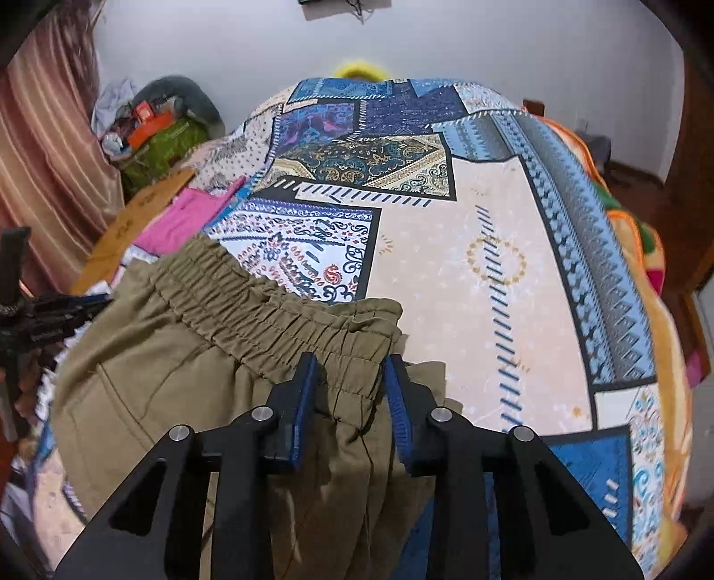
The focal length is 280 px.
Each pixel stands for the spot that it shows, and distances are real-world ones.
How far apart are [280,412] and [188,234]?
1.361 feet

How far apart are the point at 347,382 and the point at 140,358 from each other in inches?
4.42

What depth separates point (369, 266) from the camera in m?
0.20

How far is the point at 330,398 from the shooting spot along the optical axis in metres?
0.11

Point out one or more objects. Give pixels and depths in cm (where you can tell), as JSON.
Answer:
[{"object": "plain wall", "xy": [491, 45]}, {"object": "patchwork-print bedspread", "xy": [491, 250], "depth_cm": 20.7}, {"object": "striped curtain", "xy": [45, 147]}]

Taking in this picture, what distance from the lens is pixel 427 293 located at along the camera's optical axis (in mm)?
190

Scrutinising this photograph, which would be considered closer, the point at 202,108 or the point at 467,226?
the point at 467,226

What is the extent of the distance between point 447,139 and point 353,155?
147 millimetres

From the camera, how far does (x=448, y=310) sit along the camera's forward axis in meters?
0.18

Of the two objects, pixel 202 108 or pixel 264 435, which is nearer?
pixel 264 435

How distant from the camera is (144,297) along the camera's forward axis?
0.442ft

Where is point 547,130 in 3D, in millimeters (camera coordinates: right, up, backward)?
(279, 232, -259)

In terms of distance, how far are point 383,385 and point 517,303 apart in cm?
12.7

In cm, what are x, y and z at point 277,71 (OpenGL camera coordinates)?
(-36.6, 115.0, -102.7)

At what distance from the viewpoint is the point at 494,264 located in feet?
0.65

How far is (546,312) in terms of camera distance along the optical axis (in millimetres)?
164

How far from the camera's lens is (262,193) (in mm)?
252

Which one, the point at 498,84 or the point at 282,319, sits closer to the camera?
the point at 282,319
